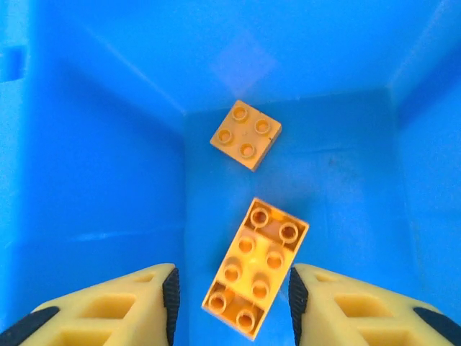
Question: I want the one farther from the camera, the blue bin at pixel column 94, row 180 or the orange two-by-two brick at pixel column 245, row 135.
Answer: orange two-by-two brick

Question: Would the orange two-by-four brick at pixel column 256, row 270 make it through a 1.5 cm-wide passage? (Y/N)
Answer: N

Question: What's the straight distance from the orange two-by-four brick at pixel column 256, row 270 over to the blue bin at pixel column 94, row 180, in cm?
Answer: 8.8

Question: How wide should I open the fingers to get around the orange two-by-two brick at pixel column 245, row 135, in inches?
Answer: 1.3

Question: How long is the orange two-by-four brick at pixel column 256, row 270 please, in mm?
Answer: 63

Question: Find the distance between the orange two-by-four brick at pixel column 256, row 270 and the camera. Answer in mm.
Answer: 143

